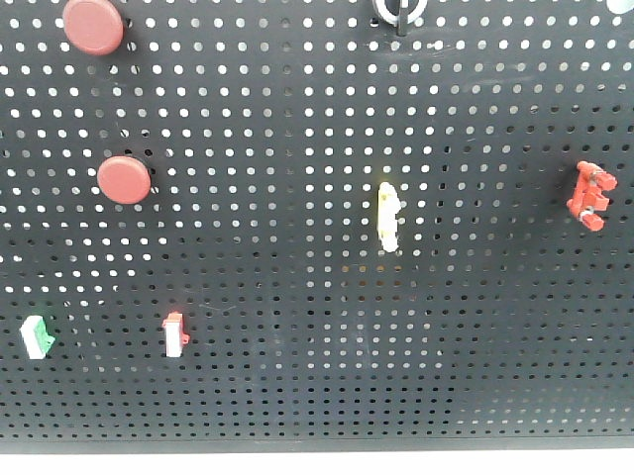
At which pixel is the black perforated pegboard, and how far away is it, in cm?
(227, 226), 41.6 cm
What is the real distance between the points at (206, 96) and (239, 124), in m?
0.031
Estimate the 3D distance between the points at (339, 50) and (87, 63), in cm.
18.4
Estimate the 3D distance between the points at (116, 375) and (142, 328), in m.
0.070
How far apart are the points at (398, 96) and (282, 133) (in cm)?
9.3
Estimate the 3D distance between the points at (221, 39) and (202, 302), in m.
0.229
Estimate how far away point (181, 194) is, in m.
0.401
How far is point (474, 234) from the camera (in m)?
0.425
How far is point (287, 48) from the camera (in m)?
0.356
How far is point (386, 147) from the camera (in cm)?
38.8
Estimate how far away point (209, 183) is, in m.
0.396
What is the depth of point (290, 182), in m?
0.402
